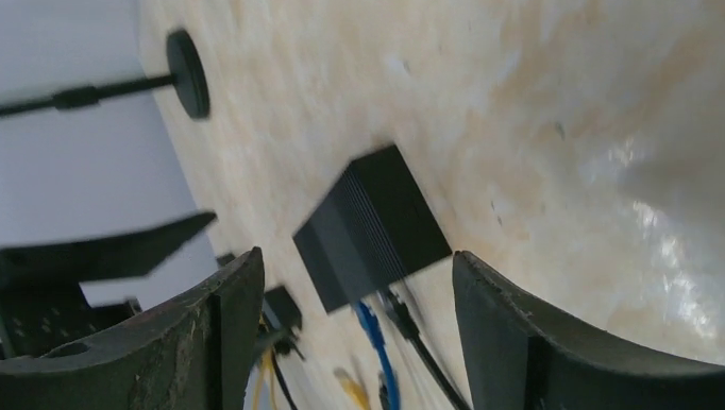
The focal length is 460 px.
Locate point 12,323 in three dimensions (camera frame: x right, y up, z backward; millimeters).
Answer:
(-185, -63, -245)

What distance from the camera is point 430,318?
10.70 inches

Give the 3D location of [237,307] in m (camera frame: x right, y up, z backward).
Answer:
(-0.031, -0.026, -0.116)

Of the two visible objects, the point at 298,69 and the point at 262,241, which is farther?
the point at 262,241

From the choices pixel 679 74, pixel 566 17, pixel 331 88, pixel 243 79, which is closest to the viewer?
pixel 679 74

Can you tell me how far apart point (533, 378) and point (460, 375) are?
199mm

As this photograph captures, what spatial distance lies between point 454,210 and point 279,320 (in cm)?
32.9

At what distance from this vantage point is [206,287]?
109 millimetres

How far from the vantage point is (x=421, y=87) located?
0.209 m

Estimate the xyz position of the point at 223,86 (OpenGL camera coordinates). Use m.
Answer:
(-0.142, 0.122, -0.472)

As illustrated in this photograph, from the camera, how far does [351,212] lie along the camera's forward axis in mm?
251

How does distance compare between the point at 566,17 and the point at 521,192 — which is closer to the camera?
the point at 566,17

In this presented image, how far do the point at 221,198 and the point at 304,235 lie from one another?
1.209 ft

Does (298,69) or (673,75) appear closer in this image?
(673,75)

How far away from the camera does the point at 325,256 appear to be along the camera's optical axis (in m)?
0.306

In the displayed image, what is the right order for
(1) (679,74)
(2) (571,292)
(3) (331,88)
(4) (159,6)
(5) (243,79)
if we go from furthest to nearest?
(4) (159,6)
(5) (243,79)
(3) (331,88)
(2) (571,292)
(1) (679,74)

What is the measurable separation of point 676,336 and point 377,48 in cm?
17.3

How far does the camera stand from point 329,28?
0.855 ft

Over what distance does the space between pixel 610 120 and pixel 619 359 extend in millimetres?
96

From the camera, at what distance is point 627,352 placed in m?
0.071

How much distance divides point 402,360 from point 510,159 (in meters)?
0.195

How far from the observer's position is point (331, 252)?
29.6cm

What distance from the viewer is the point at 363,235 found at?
0.249 meters
